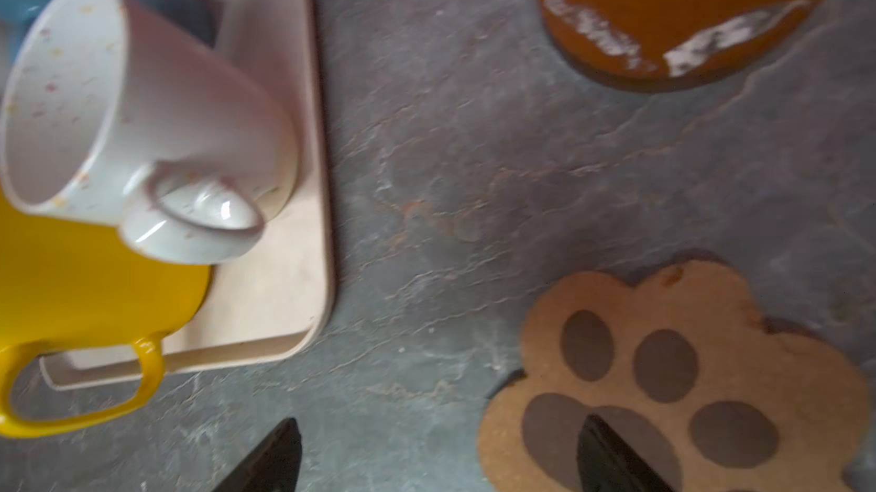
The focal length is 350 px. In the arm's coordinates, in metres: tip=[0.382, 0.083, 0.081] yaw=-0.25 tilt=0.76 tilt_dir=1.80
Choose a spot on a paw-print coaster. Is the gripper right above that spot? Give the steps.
Paw-print coaster: pixel (722, 315)
Going straight down, the gripper lands at: (493, 389)
Offset right in the image ≈ 0.085 m
Offset up in the image ≈ 0.030 m
Image right, in the arm's axes = (cos(yaw), sin(yaw)) = (cos(-0.25), sin(-0.25)) = (0.969, -0.247)
Image up, in the arm's axes = (-sin(yaw), cos(yaw)) = (0.247, 0.969)
Move = offset right · image right + offset up · image up = 0.085 · (0.969, -0.247) + 0.030 · (0.247, 0.969) = (0.090, 0.008) m
New position = tip + move = (0.382, 0.083) + (0.090, 0.008) = (0.472, 0.091) m
Distance to move = √(0.090² + 0.008²) = 0.090 m
Lined up (within 0.02 m)? 0.090 ≥ 0.02, so no
